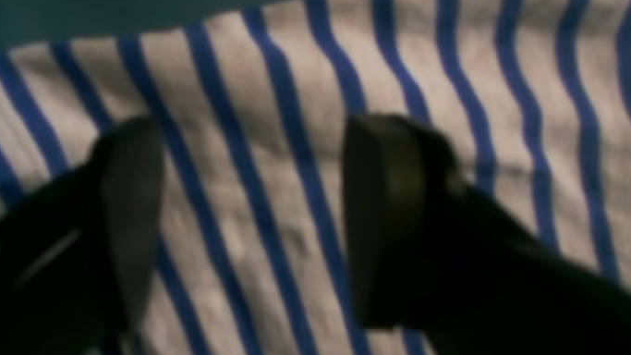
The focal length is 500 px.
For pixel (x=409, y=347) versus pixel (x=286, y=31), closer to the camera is pixel (x=286, y=31).
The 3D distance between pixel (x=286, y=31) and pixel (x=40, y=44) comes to 6.9 centimetres.
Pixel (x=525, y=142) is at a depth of 16.5 centimetres.
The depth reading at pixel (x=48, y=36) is 14.2 centimetres.
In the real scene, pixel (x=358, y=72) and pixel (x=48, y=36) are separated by 9.2 centimetres, point to point.
